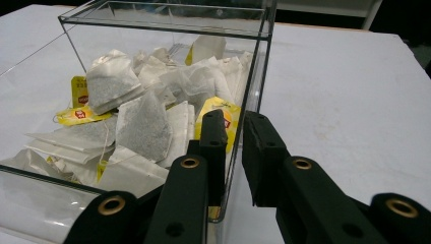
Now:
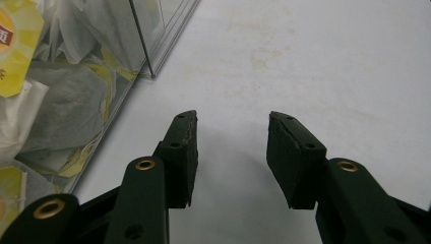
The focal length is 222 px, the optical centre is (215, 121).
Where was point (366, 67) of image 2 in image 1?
[399, 137]
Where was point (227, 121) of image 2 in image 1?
hidden
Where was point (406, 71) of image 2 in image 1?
[429, 140]
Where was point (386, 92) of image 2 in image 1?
[419, 156]
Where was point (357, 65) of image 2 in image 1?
[392, 136]
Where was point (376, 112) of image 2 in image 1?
[416, 172]
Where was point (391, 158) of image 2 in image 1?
out of view
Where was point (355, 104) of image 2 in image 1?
[398, 166]
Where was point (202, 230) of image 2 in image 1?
out of view
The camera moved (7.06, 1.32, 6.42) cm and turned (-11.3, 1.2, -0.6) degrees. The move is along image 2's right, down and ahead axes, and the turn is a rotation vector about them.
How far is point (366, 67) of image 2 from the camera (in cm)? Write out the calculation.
Same point in image 1: (399, 137)
Lens distortion: small
Corrected for the turn = (399, 137) rotated by (11.3, -1.2, 0.6) degrees = (392, 95)
Parallax in y = 95 - 67 = 28 px
Pixels from centre = 95 - 121 = -26 px
Depth = (focal length * move down - pixels from centre * move ahead) / parallax = (222 * 1.32 - (-26) * 6.42) / 28 = (293.04 - (-166.92)) / 28 = 459.96 / 28 = 16.4 cm
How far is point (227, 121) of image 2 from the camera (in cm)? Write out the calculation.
Same point in image 1: hidden, so can't triangulate
Depth ~ 13.1 cm
